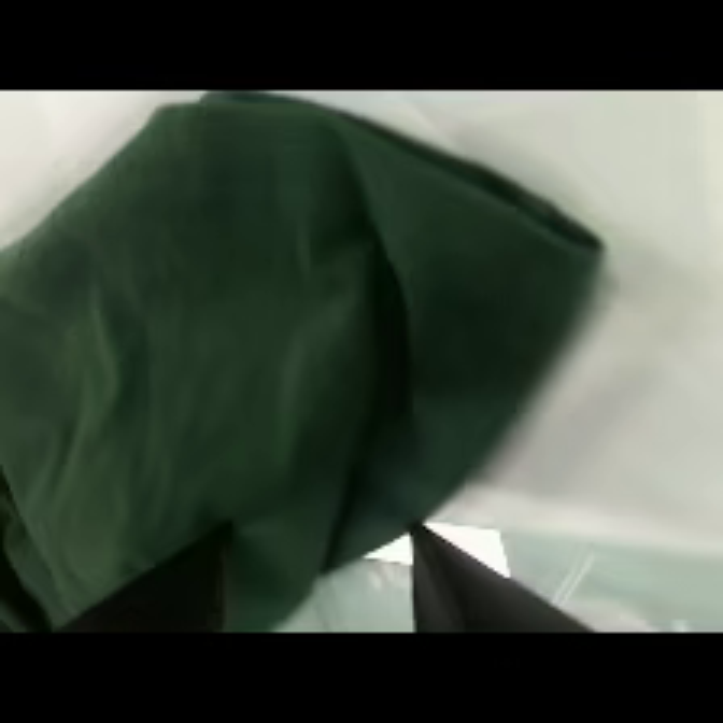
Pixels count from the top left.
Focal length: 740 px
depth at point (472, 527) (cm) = 18.6
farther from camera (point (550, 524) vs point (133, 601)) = point (550, 524)
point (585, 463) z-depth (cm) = 15.5
